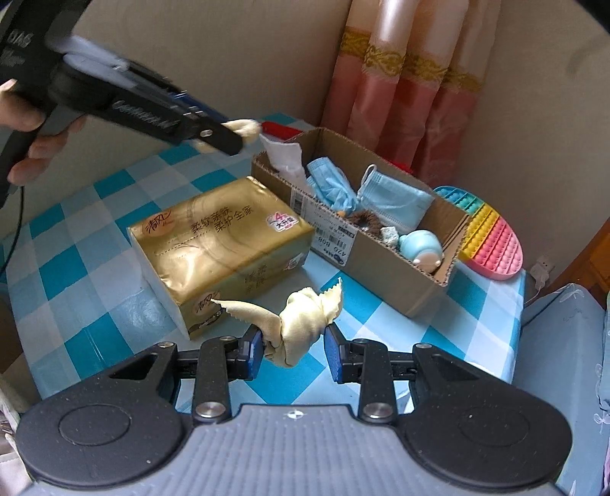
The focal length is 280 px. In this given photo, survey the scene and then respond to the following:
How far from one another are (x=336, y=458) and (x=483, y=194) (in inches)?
45.82

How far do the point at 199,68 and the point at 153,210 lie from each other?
234 mm

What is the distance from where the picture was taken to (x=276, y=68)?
0.448 m

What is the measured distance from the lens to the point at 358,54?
483 millimetres

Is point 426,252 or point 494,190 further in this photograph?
point 494,190

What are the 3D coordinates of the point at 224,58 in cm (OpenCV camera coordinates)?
(-11.5, -32.4, 35.6)

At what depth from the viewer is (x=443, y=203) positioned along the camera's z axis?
0.302 meters

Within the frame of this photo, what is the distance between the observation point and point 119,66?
11.1cm

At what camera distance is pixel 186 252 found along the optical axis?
0.652 feet

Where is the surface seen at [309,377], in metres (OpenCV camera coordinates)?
(0.010, 0.093, 0.217)

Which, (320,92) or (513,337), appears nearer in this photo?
(513,337)

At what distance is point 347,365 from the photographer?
9.3 centimetres

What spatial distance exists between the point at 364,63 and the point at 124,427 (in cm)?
59.0

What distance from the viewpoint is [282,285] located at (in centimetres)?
26.9

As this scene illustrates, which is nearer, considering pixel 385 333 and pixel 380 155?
pixel 385 333

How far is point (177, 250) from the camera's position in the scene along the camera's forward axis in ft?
0.651

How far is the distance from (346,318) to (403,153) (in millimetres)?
499
